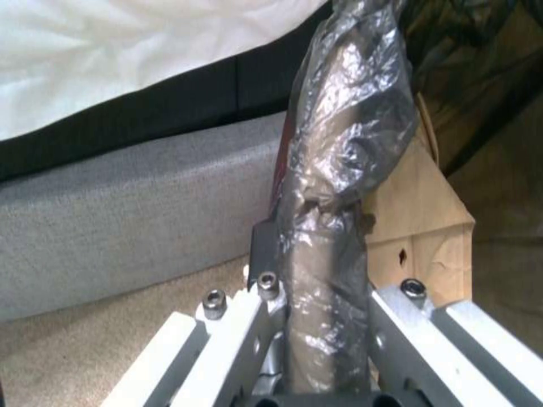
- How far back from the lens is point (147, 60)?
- 8.7 inches
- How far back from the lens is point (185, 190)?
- 13.2 inches
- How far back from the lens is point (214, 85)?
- 12.5 inches
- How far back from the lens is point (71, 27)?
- 7.0 inches
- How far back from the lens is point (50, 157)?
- 11.2 inches
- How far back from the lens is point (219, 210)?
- 14.7 inches
